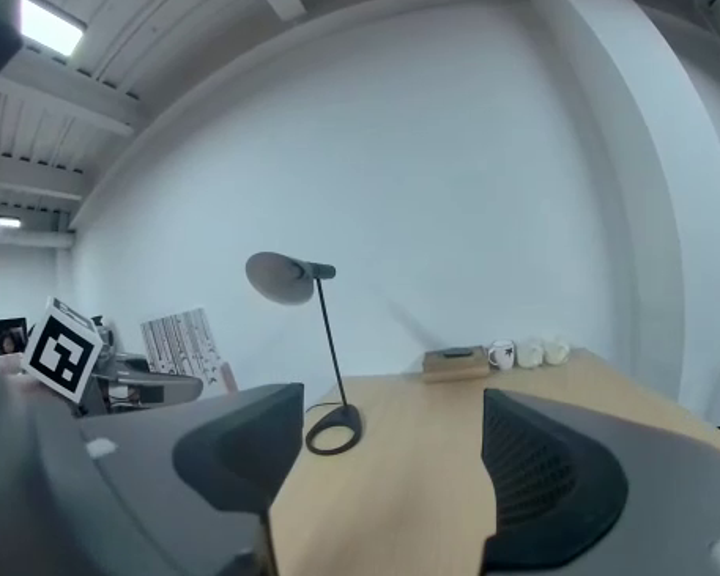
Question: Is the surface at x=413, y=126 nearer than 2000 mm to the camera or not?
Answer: Yes

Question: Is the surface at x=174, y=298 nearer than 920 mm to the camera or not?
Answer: No

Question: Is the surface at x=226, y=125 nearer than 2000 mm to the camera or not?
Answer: Yes

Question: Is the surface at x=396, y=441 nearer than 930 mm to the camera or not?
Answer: Yes

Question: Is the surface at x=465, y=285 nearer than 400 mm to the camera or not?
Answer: No

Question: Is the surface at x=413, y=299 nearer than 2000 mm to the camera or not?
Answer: Yes

